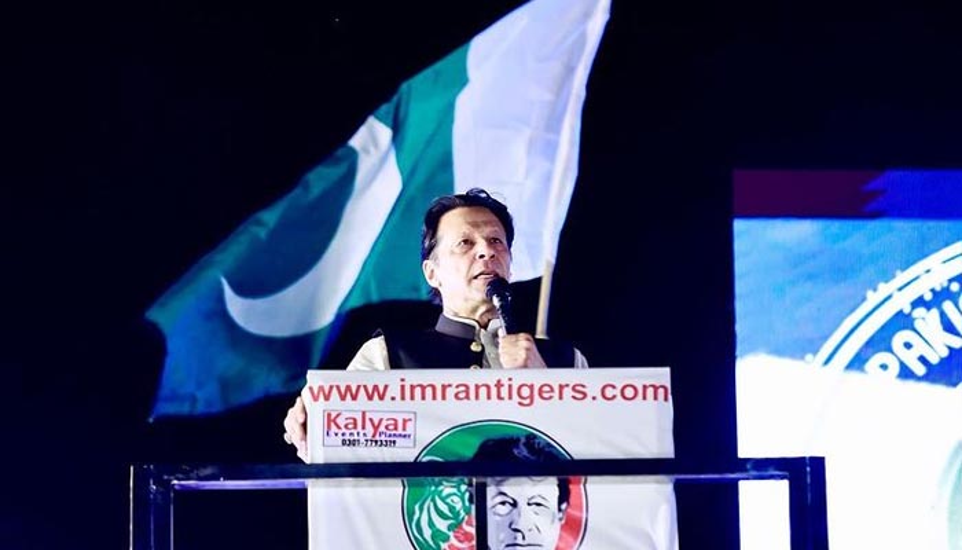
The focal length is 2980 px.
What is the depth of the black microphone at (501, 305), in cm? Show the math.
Opposite edges: (496, 276), (505, 334)
True size across the line of sight ~ 14.6 cm
Size in pixels = sqrt((505 - 496)**2 + (334 - 276)**2) = 59 px
Distance from the camera = focal length * true size / size in pixels = 2980 * 14.6 / 59 = 737.4 cm
